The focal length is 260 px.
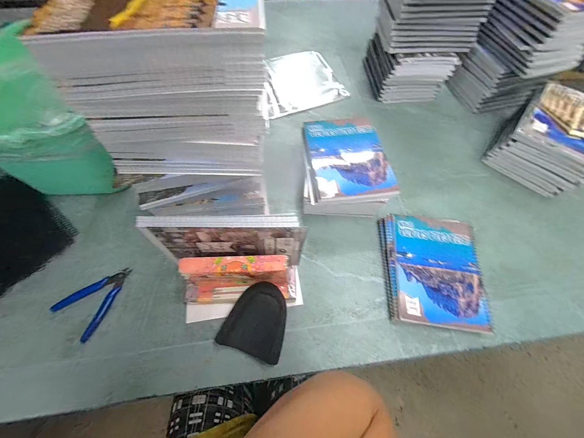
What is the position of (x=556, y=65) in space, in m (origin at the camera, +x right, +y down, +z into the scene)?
(0.619, -0.359, 0.608)

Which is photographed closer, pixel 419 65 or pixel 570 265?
pixel 570 265

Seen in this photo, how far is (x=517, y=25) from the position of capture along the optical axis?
0.56 meters

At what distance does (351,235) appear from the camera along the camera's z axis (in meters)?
0.52

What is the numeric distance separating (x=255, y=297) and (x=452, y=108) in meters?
0.74

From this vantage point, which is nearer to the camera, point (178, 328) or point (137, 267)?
point (178, 328)

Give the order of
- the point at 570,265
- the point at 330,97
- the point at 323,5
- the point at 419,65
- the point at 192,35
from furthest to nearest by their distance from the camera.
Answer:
the point at 323,5 → the point at 330,97 → the point at 419,65 → the point at 570,265 → the point at 192,35

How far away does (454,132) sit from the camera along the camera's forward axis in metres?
0.69

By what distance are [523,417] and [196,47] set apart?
1728mm

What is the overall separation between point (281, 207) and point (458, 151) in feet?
1.56

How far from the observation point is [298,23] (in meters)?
0.92

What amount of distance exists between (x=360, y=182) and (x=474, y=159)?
0.36 metres

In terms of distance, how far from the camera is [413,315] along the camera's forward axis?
1.368ft

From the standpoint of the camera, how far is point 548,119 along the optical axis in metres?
0.52

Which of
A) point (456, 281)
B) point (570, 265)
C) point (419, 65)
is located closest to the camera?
point (456, 281)

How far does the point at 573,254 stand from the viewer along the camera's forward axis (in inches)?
20.16

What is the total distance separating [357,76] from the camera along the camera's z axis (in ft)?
2.51

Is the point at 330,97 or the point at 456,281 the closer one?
the point at 456,281

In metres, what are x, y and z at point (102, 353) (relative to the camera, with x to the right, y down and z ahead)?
(-0.308, 0.219, 0.421)

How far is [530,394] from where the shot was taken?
45.75 inches

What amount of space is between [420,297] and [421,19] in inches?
23.64

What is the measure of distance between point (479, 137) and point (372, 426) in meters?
0.72

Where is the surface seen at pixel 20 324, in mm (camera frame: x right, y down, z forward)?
(-471, 184, 449)
